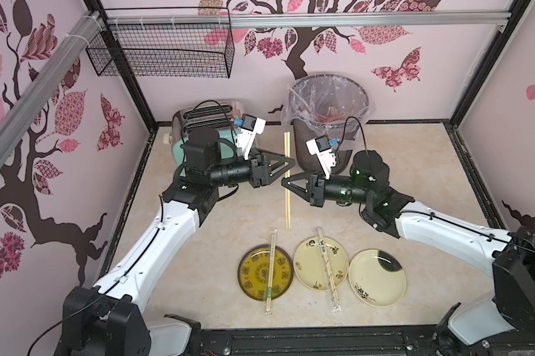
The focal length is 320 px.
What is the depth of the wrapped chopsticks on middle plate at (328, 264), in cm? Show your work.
True size ≈ 19.9 cm
Opposite edges: (319, 228), (338, 301)
Apparent size = √((338 − 319)² + (301 − 228)²) = 75 px
Distance = focal length × true size / apparent size = 320 × 19.9 / 75 = 84.9 cm
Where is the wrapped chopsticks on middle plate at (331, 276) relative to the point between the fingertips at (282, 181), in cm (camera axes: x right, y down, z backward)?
12.8, 26.4, -12.1
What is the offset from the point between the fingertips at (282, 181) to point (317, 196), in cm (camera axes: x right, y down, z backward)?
7.5, 2.7, 6.1
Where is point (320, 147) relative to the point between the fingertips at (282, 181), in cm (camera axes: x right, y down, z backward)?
8.3, -7.5, 4.7
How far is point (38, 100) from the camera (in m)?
0.67
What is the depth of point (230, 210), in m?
1.00
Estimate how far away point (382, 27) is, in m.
1.00
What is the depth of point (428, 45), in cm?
105.4
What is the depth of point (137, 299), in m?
0.43
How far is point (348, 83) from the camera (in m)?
0.98
